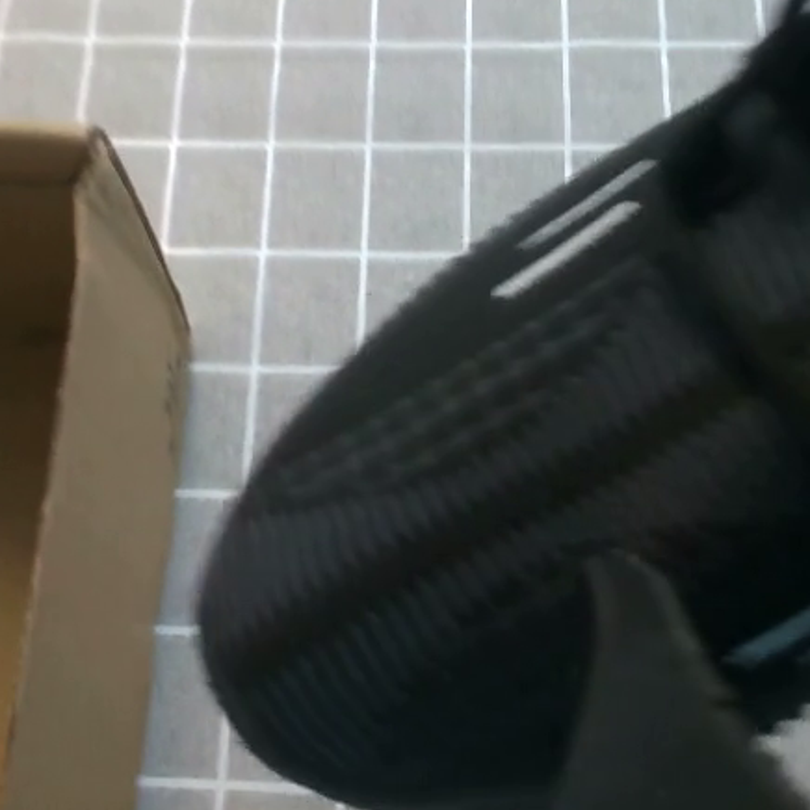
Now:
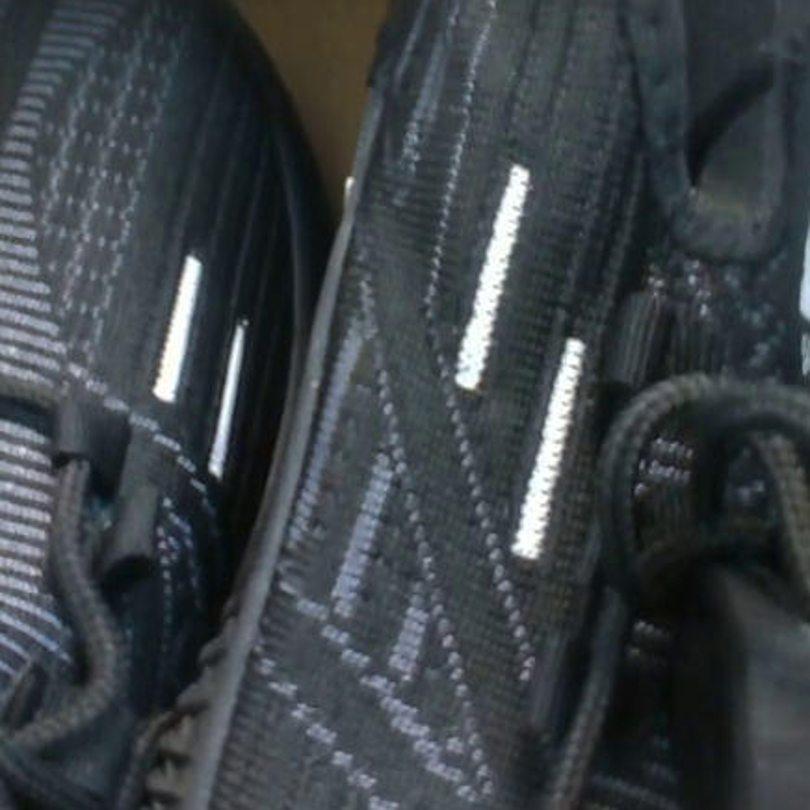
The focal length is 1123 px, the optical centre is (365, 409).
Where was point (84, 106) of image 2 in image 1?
out of view
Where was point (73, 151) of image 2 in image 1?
out of view
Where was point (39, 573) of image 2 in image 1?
out of view
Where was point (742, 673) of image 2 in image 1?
on the gripper
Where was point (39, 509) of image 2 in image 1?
out of view
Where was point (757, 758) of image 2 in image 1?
on the gripper
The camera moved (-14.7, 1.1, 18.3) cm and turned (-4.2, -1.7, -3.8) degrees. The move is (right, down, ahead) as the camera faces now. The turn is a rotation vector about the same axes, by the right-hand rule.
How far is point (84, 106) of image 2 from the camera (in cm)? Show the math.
Match in image 1: out of view, so can't triangulate
Depth ≈ 17.7 cm
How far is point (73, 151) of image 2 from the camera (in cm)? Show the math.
Match in image 1: out of view, so can't triangulate
Depth ≈ 17.3 cm
